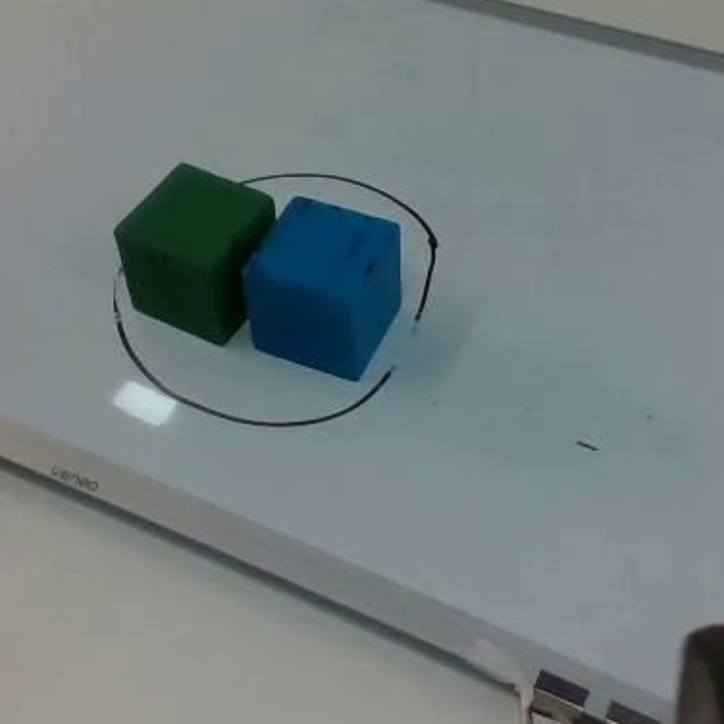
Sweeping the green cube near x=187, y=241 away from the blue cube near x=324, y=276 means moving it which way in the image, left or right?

left

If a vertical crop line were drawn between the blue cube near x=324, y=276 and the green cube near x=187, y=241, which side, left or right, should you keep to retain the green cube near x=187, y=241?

left

